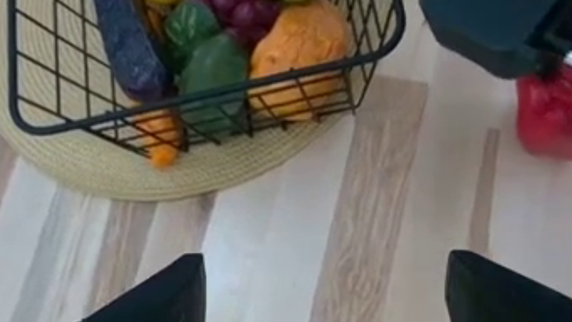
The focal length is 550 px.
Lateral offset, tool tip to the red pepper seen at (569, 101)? Right by 16.0 cm
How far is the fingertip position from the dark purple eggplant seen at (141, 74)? 28.7 cm
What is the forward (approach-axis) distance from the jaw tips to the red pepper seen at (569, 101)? 21.5 cm
